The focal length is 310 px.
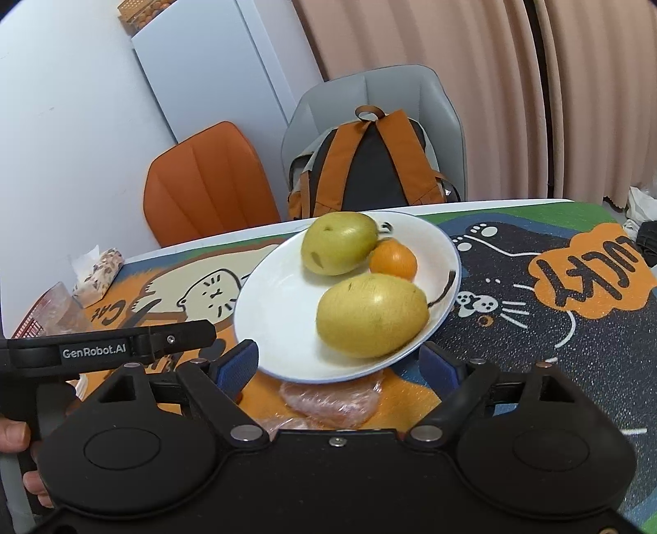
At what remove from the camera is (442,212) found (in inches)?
14.32

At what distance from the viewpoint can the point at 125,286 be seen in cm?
52.5

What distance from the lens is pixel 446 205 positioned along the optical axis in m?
0.374

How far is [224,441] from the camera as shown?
54 mm

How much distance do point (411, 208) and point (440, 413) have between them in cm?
35.6

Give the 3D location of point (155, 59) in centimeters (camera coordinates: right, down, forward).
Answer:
(-69.1, -80.5, 80.2)

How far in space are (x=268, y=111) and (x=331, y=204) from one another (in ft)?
1.796

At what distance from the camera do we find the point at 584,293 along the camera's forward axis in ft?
0.673

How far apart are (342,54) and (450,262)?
51.42 inches

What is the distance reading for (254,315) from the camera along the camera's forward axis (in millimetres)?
280

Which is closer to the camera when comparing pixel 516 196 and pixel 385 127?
pixel 385 127

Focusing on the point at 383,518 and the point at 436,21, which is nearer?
the point at 383,518

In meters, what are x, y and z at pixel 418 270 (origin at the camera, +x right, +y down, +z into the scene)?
(0.075, 0.000, 0.275)

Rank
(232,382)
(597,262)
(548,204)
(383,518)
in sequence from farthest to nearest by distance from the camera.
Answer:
(548,204) → (597,262) → (232,382) → (383,518)

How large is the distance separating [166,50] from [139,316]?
1012mm

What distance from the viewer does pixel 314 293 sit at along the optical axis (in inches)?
12.25

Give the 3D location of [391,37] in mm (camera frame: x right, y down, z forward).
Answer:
(235, -1006, 1024)

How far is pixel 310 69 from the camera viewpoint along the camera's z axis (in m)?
1.074

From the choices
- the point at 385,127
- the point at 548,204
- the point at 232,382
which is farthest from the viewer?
the point at 385,127

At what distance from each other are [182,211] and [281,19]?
820 millimetres

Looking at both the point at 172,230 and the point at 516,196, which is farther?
the point at 516,196

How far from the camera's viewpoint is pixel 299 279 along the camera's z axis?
326 millimetres

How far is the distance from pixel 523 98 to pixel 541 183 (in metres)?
0.439
